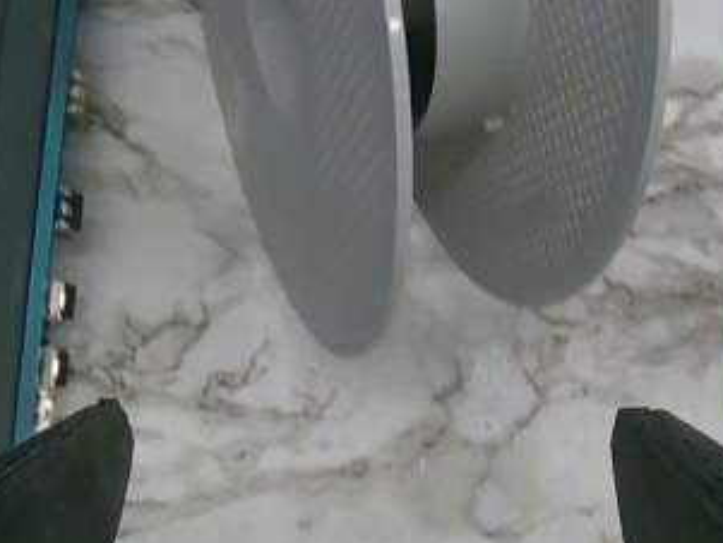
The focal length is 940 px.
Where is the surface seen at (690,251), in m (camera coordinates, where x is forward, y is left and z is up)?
(0.411, -0.147, 0.009)

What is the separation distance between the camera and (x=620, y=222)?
0.762 ft

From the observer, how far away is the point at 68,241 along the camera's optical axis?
34.7 cm

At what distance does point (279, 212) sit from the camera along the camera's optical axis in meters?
0.308

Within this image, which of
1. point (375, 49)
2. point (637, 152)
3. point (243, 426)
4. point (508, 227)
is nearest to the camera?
point (375, 49)

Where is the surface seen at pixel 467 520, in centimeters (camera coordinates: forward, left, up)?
(36.8, -4.2, -9.9)

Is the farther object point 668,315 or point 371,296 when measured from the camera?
point 668,315

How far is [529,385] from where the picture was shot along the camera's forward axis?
38.3cm

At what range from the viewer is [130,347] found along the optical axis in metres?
0.347

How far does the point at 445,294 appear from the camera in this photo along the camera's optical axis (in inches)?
14.95

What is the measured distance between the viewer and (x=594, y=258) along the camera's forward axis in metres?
0.250

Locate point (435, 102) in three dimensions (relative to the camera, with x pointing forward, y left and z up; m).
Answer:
(0.264, -0.021, 0.047)

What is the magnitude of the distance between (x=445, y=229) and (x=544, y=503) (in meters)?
0.123

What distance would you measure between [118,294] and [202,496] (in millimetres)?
80

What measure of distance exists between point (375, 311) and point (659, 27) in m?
0.092

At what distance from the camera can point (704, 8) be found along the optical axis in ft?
1.420

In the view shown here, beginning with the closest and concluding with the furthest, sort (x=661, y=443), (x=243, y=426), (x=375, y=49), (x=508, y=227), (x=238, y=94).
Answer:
(x=661, y=443) → (x=375, y=49) → (x=508, y=227) → (x=238, y=94) → (x=243, y=426)

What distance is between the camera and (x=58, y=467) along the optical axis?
0.404 ft

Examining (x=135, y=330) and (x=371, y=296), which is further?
(x=135, y=330)

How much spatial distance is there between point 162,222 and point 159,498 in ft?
0.333

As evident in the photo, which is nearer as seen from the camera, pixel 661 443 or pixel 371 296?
pixel 661 443

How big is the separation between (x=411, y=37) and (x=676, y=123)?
0.702 ft

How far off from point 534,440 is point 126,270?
0.174 meters
